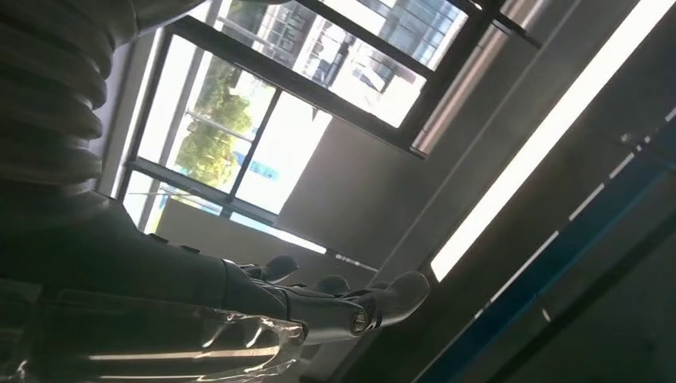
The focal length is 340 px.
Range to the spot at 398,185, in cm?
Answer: About 227.5 cm.
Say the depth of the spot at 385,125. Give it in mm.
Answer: About 2133 mm.
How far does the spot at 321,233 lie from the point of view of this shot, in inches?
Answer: About 92.2 in.
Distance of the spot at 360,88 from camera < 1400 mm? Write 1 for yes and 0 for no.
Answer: 0
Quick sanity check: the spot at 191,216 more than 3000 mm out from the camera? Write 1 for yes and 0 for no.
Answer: 0
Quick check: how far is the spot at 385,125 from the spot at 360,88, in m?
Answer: About 0.273 m.
